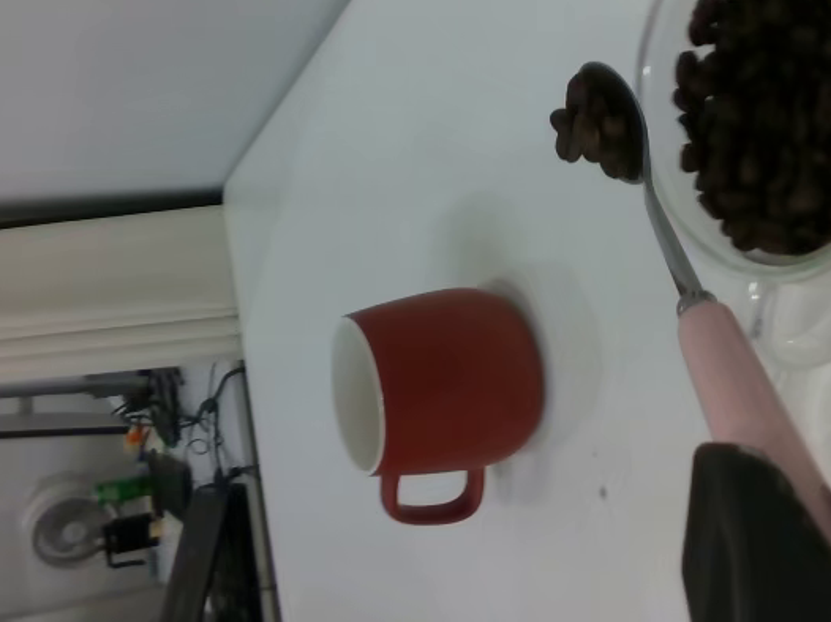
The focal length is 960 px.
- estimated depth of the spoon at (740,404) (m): 0.131
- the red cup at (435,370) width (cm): 10.7
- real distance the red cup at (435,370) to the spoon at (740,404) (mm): 316
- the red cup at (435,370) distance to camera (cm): 44.4
